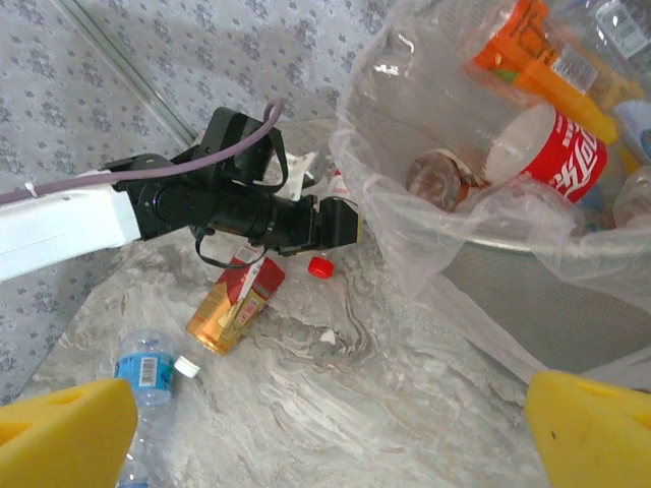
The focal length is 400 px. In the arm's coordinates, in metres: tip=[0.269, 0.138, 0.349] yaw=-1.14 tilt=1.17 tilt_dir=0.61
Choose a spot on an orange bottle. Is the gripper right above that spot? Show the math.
Orange bottle: pixel (514, 46)
Going straight down, the gripper lands: below the picture
Error right in the picture ≈ 0.107 m
Error up in the picture ≈ 0.235 m
Picture right, in the arm's axes = (cos(yaw), sin(yaw)) = (cos(-1.14), sin(-1.14)) = (0.418, -0.909)
Picture up, in the arm's axes = (-sin(yaw), cos(yaw)) = (0.909, 0.418)
Move = error right · picture right + error up · picture up = 0.107 · (0.418, -0.909) + 0.235 · (0.909, 0.418) = (0.258, 0.001) m
Goal = tip + move = (0.269, 0.138) + (0.258, 0.001) = (0.527, 0.139) m
Length of the move = √(0.258² + 0.001²) = 0.258 m
Lined up (within 0.02 m)? 0.258 ≥ 0.02, so no
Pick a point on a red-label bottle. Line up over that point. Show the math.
Red-label bottle: pixel (559, 153)
Going straight down, the gripper lands: below the picture
Error right in the picture ≈ 0.111 m
Error up in the picture ≈ 0.168 m
Picture right, in the arm's axes = (cos(yaw), sin(yaw)) = (cos(-1.14), sin(-1.14)) = (0.418, -0.909)
Picture up, in the arm's axes = (-sin(yaw), cos(yaw)) = (0.909, 0.418)
Move = error right · picture right + error up · picture up = 0.111 · (0.418, -0.909) + 0.168 · (0.909, 0.418) = (0.199, -0.031) m
Goal = tip + move = (0.269, 0.138) + (0.199, -0.031) = (0.468, 0.107) m
Length of the move = √(0.199² + (-0.031)²) = 0.201 m
Lined up before moving (within 0.02 m)? 0.201 ≥ 0.02, so no
